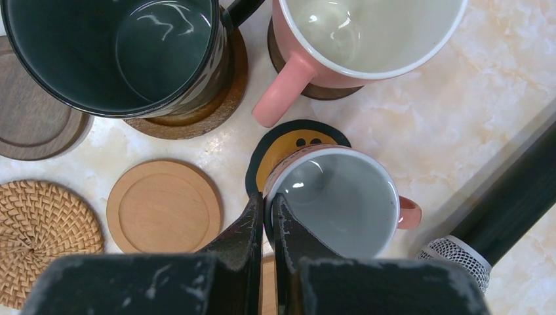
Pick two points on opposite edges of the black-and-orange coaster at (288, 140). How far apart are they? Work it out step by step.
Real size ≈ 7.5 cm
Edge pixels: (247, 169), (331, 127)
Size in pixels = √((331 − 247)² + (169 − 127)²) = 94 px
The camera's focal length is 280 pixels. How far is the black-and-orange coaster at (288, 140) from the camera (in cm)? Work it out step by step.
Distance from the camera = focal length × real size / size in pixels = 280 × 7.5 / 94 = 22.3 cm
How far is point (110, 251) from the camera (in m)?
0.230
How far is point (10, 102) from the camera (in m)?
0.205
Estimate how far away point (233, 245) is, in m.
0.081
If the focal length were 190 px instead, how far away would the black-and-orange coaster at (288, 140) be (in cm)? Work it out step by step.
Distance from the camera = focal length × real size / size in pixels = 190 × 7.5 / 94 = 15.2 cm
